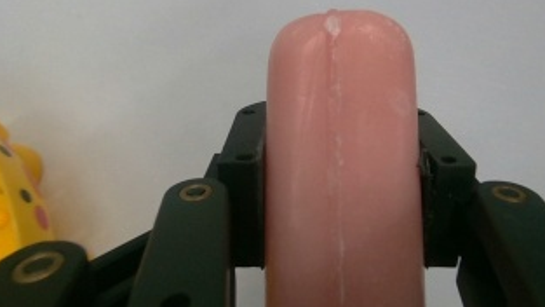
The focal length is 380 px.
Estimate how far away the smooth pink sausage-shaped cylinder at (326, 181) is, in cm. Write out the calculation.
Physical size ≈ 3.2 cm
Edges: (267, 182), (419, 181)
Size in pixels = √((419 − 267)² + (182 − 181)²) = 152 px
Distance = focal length × physical size ÷ size in pixels = 380 × 3.2 ÷ 152 = 8.0 cm
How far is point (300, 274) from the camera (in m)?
0.074
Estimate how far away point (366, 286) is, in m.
0.072
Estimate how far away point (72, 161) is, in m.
0.191
